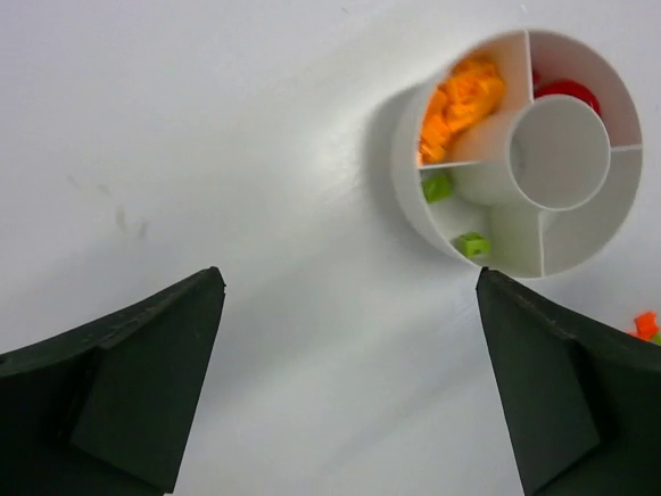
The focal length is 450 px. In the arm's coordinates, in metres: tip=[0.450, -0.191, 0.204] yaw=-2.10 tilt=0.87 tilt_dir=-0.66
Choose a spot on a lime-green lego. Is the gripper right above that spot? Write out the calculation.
Lime-green lego: pixel (436, 188)
Spot straight below the gripper: (319, 244)
Gap right in the image ≈ 0.081 m
Gap up in the image ≈ 0.040 m
Image right, in the arm's axes = (cos(yaw), sin(yaw)) = (cos(-2.10), sin(-2.10)) = (-0.505, -0.863)
Image up, in the arm's axes = (-sin(yaw), cos(yaw)) = (0.863, -0.505)
Move = gap right * image right + gap up * image up = 0.081 * (-0.505, -0.863) + 0.040 * (0.863, -0.505) = (-0.006, -0.090) m
New position = tip + move = (0.450, -0.191) + (-0.006, -0.090) = (0.444, -0.281) m
Distance to move = sqrt((-0.006)^2 + (-0.090)^2) = 0.090 m
Lined up (within 0.02 m)? 0.090 >= 0.02, so no
